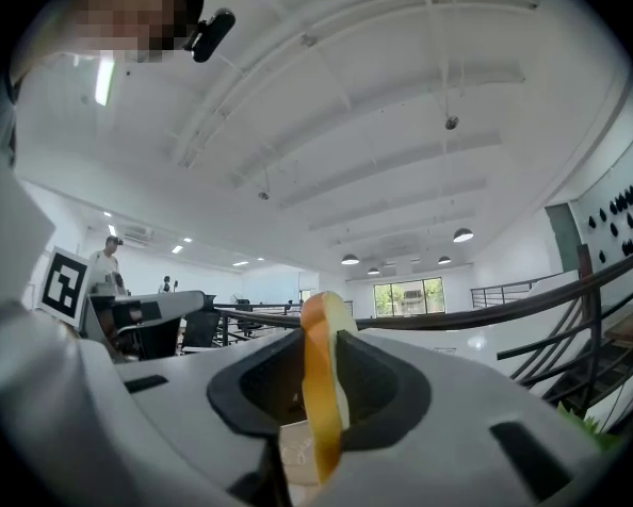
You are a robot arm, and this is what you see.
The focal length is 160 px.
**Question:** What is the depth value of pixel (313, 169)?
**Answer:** 3256 mm

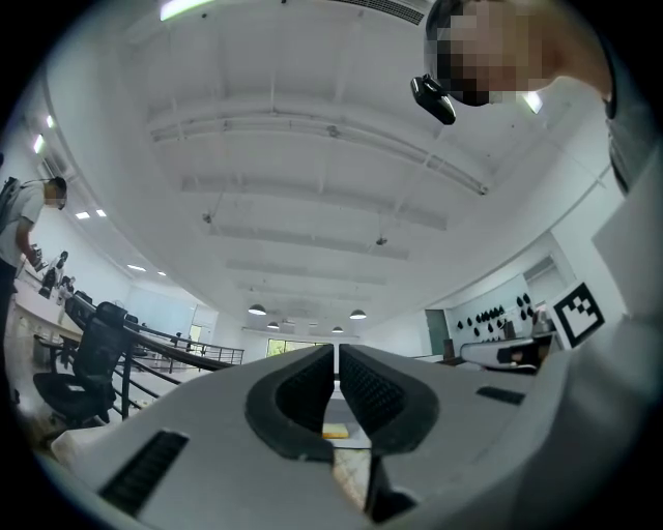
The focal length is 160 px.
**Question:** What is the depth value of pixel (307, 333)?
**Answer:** 6880 mm

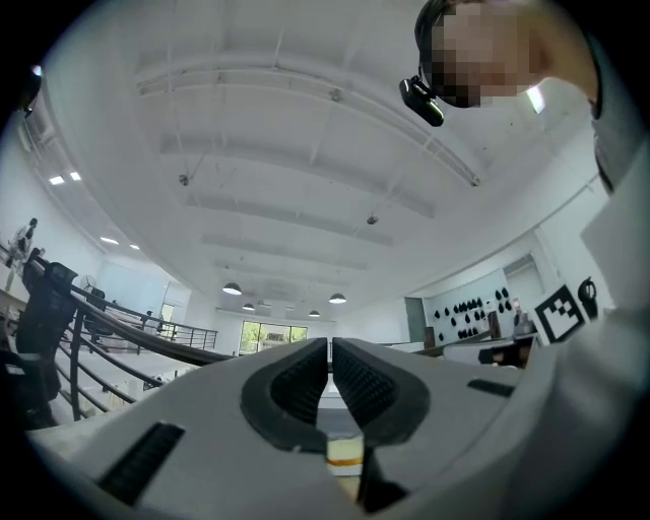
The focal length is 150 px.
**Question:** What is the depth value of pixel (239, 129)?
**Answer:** 1745 mm

